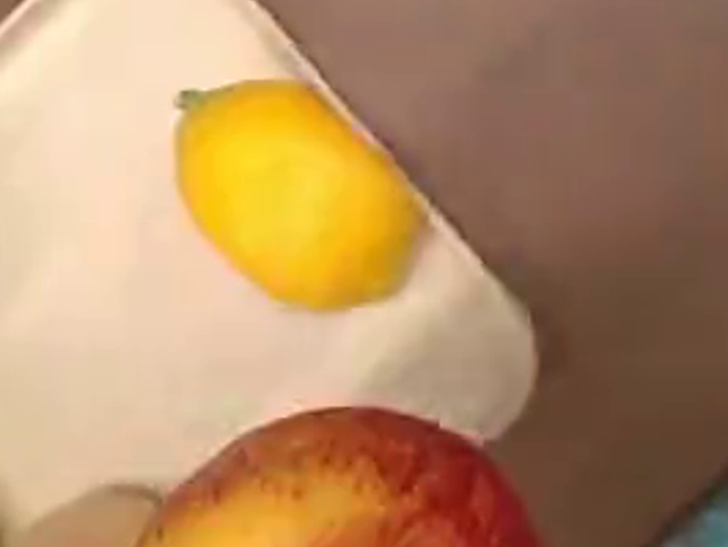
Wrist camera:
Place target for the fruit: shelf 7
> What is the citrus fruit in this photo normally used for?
It is normally used to add a sour flavour to food and drinks.
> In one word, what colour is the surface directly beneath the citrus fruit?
White
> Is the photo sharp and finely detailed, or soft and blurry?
It is soft and somewhat blurry, with little fine detail.
> Tell me if the lemon @ column 298, row 199 is beyond 70cm from the camera. Return JSON.
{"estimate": false}
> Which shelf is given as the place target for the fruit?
Shelf 7
